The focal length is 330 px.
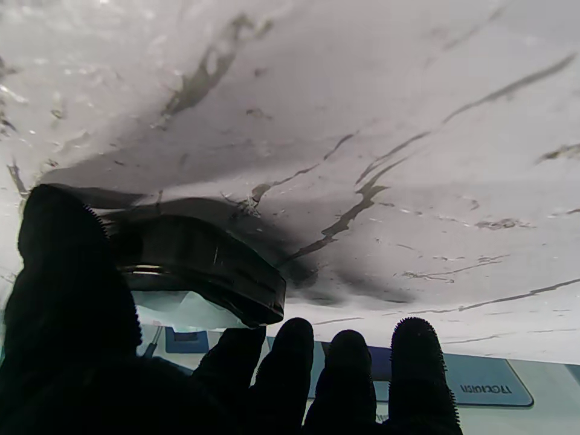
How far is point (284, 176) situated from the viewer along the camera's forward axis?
0.250ft

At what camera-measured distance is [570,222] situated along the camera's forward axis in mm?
81

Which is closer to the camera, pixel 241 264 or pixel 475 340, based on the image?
pixel 241 264

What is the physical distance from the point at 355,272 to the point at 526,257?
53 millimetres

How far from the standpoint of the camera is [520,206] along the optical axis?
0.253ft

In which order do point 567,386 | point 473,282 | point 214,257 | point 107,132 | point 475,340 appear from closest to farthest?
1. point 107,132
2. point 214,257
3. point 473,282
4. point 475,340
5. point 567,386

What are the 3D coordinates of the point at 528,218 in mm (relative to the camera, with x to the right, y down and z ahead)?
(56, 0, 81)

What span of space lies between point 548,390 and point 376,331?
34.4cm

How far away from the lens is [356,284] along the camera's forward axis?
5.60 inches

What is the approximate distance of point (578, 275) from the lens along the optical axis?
0.353 ft

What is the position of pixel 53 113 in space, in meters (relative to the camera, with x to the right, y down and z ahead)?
(-0.048, -0.021, 0.064)

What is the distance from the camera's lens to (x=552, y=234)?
8.7 centimetres

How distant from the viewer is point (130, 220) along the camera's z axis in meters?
0.098

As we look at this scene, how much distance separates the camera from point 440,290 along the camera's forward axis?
0.137 metres

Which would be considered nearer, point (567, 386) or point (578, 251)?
point (578, 251)

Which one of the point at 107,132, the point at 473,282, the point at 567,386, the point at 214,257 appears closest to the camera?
the point at 107,132

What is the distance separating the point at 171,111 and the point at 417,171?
0.050 metres

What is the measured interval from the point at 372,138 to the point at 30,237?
0.080m

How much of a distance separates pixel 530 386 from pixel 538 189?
0.484 metres

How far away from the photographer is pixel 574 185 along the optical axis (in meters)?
0.069

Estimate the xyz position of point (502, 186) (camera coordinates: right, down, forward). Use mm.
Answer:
(44, -6, 72)

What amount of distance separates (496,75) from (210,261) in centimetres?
7.2

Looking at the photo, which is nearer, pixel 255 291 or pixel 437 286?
pixel 255 291
